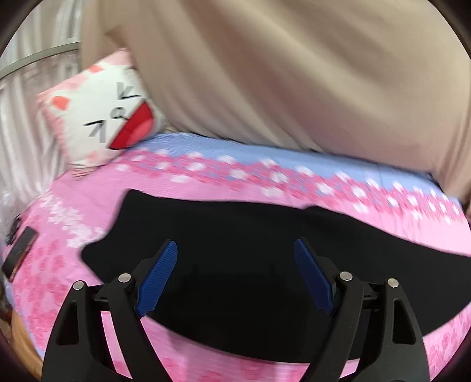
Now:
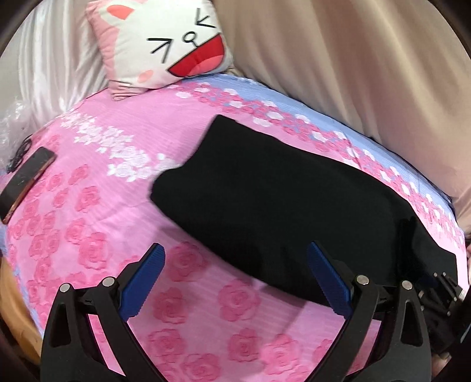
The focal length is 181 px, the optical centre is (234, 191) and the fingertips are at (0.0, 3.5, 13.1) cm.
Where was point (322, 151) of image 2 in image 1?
[237, 190]
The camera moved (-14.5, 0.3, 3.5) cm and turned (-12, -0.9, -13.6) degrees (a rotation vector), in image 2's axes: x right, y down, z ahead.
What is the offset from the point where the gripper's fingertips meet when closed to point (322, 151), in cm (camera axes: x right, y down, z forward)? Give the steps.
Same point in image 1: (237, 190)
Lens distortion: too large to triangulate
Depth ≈ 30.2 cm
Right of the camera ≈ 16.4 cm
Down from the camera ≈ -7.4 cm
Offset = (right, down, depth) - fingertips = (16.4, -7.4, 30.2) - (0.0, 3.5, 13.1) = (16.4, -10.9, 17.1) cm
Would closing now pinch that exact spot? no
